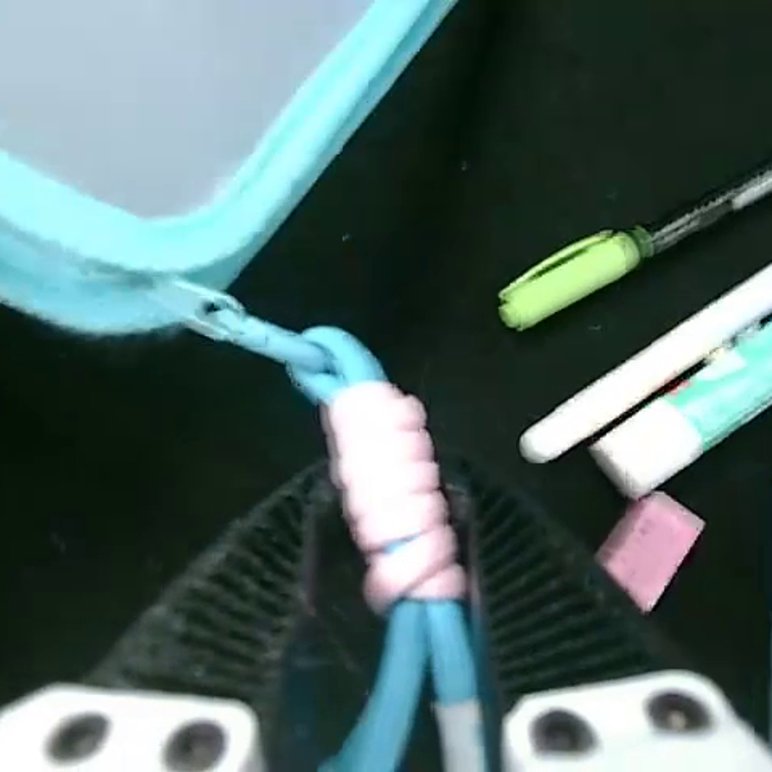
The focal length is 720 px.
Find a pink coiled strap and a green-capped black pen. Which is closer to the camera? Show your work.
Pink coiled strap: pixel (378, 443), depth ~ 12.5 cm
Green-capped black pen: pixel (600, 258), depth ~ 22.5 cm
Depths: 12.5 < 22.5
Answer: pink coiled strap
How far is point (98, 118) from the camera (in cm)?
22.0
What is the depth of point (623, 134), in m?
0.238
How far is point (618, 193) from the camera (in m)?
0.235
